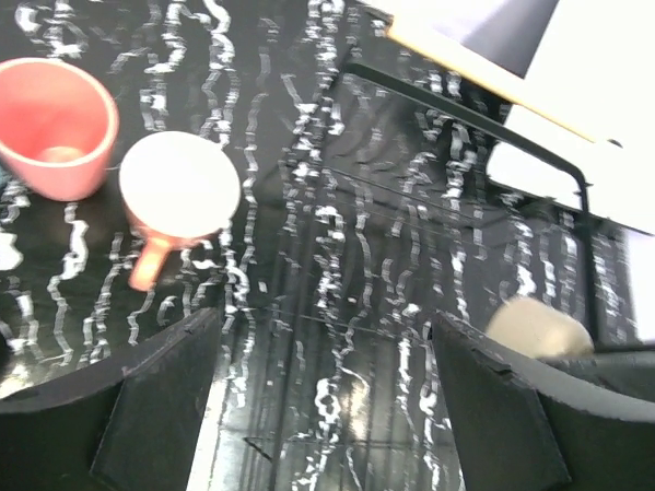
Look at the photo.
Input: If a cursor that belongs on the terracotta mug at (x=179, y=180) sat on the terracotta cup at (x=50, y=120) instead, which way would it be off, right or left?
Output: left
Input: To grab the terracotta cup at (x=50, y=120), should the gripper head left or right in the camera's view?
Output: left
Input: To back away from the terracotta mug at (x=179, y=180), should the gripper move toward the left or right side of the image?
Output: right
